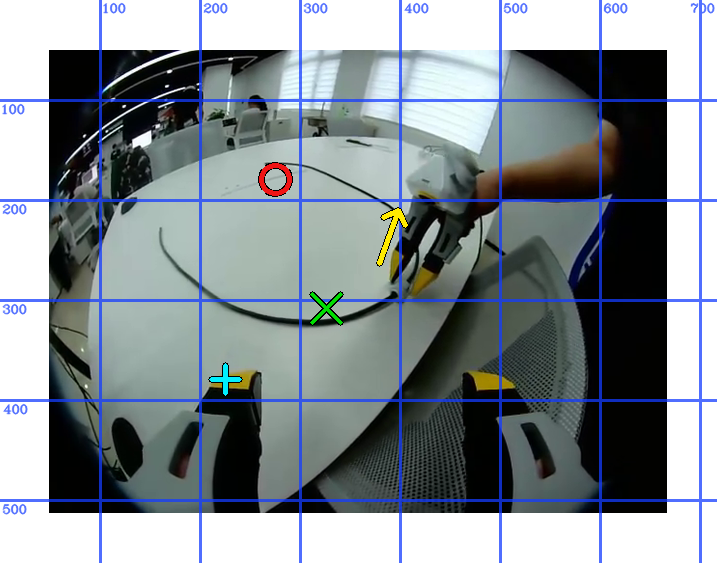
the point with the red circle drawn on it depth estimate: 51 cm
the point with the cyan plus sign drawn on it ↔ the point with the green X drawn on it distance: 18 cm
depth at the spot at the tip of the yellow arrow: 49 cm
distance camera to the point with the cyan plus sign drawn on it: 8 cm
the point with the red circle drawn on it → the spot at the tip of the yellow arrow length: 37 cm
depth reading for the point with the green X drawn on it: 26 cm
